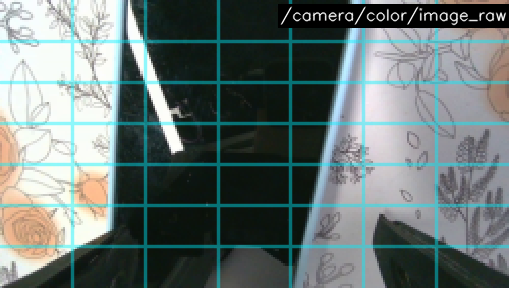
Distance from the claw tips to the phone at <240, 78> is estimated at 2.3 inches.
